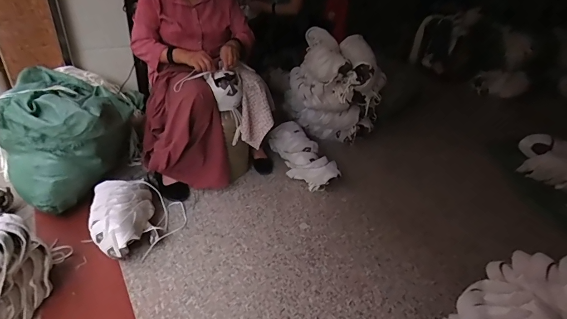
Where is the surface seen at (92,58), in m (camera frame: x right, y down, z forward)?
(-0.906, -0.480, 1.597)

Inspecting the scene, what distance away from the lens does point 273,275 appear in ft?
3.521

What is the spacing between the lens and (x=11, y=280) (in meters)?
0.855

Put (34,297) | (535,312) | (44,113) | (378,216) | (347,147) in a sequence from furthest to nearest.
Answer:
(347,147) > (378,216) > (44,113) > (34,297) > (535,312)

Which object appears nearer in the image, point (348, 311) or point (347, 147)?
point (348, 311)

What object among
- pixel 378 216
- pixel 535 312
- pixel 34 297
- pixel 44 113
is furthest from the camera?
pixel 378 216

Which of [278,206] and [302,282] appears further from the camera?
[278,206]

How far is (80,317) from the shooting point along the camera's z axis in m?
0.884

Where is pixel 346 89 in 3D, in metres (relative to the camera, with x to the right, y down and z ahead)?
(0.299, -0.334, 1.605)

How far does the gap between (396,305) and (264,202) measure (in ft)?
1.980

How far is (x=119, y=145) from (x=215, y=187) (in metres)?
0.472

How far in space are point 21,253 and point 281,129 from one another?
3.441 ft

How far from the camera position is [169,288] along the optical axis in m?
1.006

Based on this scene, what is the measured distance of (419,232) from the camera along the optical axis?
1.261m

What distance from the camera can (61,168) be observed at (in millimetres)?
1143

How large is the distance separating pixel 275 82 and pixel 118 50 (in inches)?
37.16

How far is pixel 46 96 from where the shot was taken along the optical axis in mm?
1072

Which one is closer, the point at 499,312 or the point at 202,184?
the point at 499,312

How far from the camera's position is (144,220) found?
113.9 cm

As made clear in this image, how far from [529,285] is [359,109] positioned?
3.612 feet

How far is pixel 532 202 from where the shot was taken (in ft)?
4.534

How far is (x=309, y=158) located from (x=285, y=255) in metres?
0.468

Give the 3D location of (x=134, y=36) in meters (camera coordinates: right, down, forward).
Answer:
(-0.593, -0.491, 1.345)
